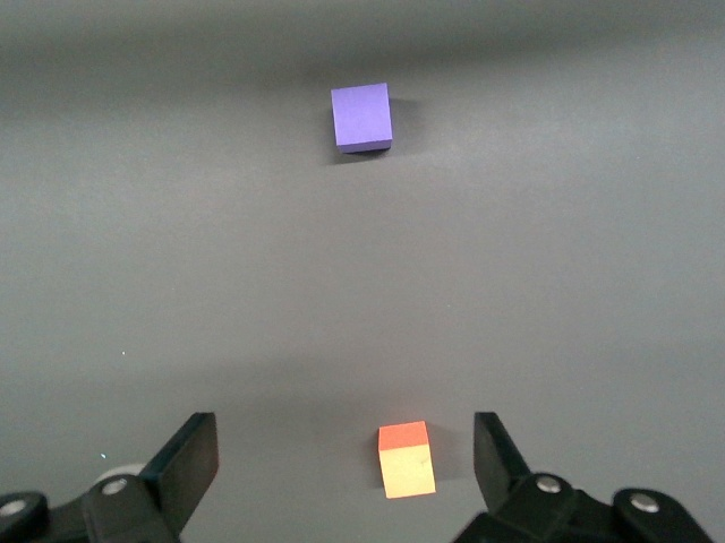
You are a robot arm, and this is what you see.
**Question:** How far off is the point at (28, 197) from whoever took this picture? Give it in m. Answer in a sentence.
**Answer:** From the lens, the point at (28, 197) is about 0.560m away.

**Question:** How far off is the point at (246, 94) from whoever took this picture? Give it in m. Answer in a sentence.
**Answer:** From the lens, the point at (246, 94) is about 0.534m away.

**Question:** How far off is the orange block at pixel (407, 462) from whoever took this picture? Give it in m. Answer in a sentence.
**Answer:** From the lens, the orange block at pixel (407, 462) is about 0.527m away.

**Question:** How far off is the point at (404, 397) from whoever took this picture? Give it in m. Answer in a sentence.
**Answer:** From the lens, the point at (404, 397) is about 0.575m away.

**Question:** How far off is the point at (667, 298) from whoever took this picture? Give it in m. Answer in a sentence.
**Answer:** From the lens, the point at (667, 298) is about 0.546m away.

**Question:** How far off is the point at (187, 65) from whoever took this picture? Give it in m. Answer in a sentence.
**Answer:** From the lens, the point at (187, 65) is about 0.533m away.

